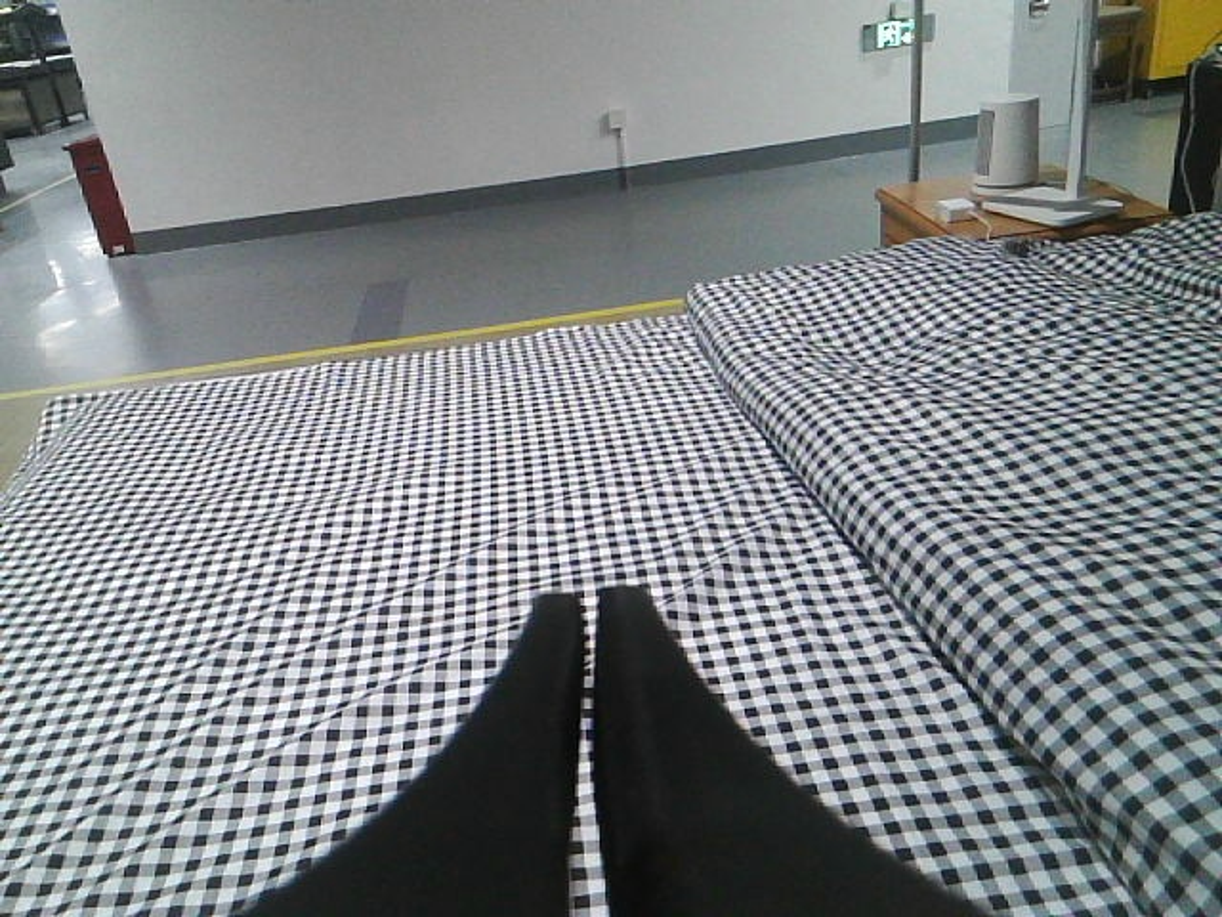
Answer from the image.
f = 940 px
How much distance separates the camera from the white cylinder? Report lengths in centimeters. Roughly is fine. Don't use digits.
One hundred ninety-one centimetres
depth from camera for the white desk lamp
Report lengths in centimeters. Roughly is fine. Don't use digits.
One hundred eighty centimetres
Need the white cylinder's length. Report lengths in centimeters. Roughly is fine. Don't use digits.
Eighteen centimetres
